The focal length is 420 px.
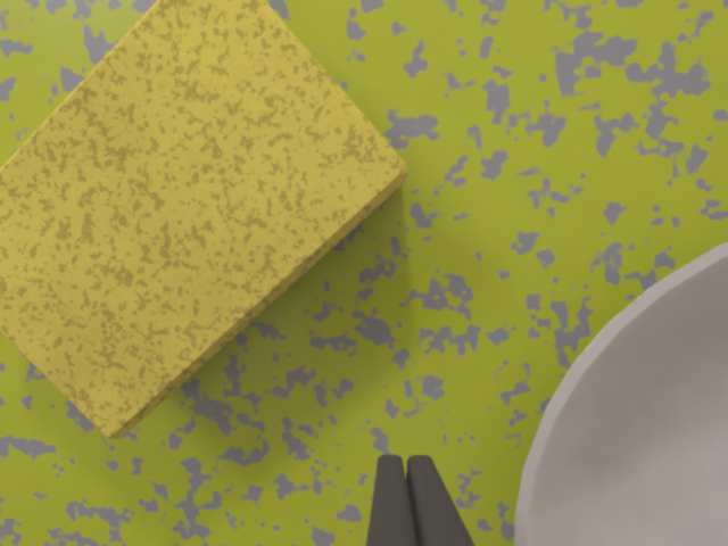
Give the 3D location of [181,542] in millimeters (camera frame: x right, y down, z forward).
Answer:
(-67, 98, 155)

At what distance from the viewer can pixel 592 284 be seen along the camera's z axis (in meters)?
0.14

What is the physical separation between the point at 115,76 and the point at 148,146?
0.02 m

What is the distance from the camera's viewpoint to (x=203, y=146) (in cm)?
10.3

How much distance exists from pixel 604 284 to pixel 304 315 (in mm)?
98

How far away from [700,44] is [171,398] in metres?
0.20

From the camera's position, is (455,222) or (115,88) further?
(455,222)

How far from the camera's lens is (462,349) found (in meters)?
0.14

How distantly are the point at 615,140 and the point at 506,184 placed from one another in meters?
0.04

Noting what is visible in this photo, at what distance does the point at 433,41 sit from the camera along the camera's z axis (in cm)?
12.9

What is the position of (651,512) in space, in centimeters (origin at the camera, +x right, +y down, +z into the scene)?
(9.6, 8.0, 14.2)

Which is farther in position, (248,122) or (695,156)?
(695,156)

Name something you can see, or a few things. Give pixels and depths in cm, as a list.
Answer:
- sponge (178,203): 10.5 cm

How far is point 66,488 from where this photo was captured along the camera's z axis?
0.15m

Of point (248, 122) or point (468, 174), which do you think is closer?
point (248, 122)

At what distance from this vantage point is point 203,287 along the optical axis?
0.354 feet

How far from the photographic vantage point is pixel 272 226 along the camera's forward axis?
105 mm

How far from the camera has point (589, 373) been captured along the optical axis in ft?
0.40
